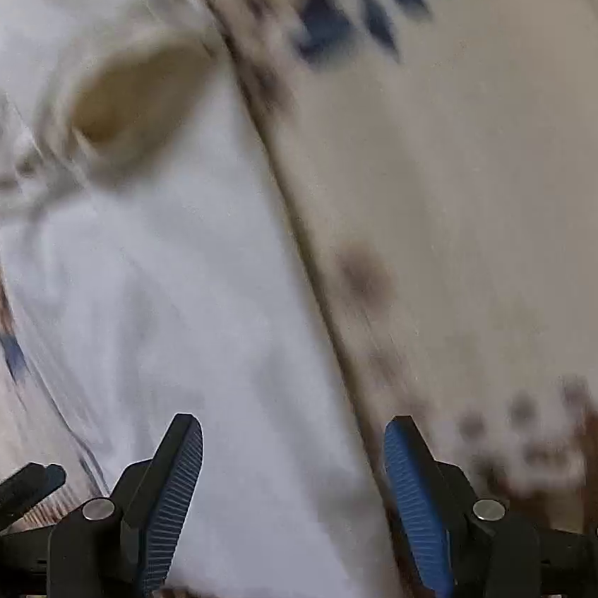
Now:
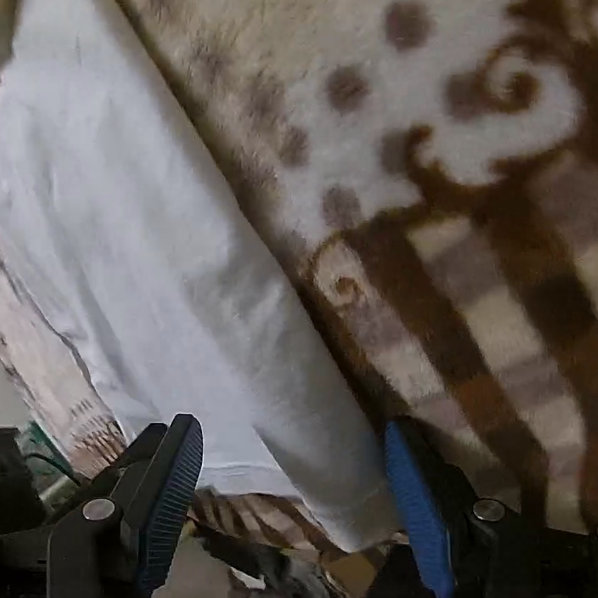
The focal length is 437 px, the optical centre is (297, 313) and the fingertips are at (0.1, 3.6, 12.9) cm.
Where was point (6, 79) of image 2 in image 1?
[102, 207]
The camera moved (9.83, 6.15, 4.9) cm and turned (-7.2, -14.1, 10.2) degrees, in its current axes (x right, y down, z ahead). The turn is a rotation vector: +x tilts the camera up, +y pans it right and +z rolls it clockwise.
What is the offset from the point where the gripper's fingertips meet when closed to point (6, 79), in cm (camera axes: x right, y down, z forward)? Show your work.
In image 1: (102, 207)
Lens distortion: too large to triangulate
Estimated depth ≈ 16.7 cm
Right of the camera ≈ -15.3 cm
Down from the camera ≈ -12.3 cm
Offset = (right, down, depth) - fingertips = (-15.3, -12.3, 16.7) - (0.1, 3.6, 12.9) = (-15.4, -15.9, 3.8) cm
Between the fingers? no
